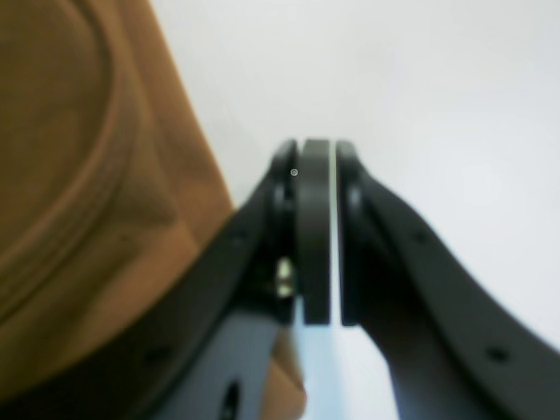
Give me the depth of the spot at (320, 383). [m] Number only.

0.161

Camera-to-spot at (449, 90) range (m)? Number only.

0.146

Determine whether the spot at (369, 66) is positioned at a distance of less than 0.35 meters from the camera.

yes

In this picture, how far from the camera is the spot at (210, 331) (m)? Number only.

0.065

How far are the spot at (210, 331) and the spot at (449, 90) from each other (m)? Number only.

0.121

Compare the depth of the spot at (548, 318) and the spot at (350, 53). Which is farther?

spot at (548, 318)

